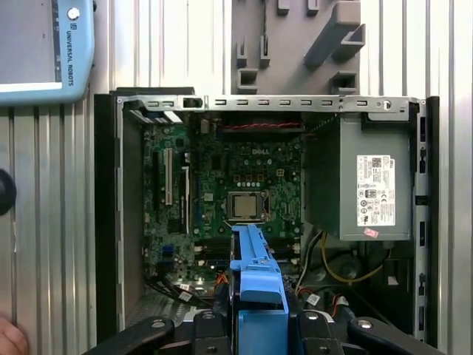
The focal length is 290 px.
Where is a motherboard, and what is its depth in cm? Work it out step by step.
Location: (211, 181)
Edges: (144, 199), (301, 199)
Size in pixels = 301 - 144 = 157 px
True size ≈ 24.3 cm
Distance = focal length × true size / size in pixels = 290 × 24.3 / 157 = 44.9 cm
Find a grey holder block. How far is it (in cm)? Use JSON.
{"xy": [352, 44], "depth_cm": 43.0}
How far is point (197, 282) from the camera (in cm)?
45.0
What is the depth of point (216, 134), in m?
0.45
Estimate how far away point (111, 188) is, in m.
0.30
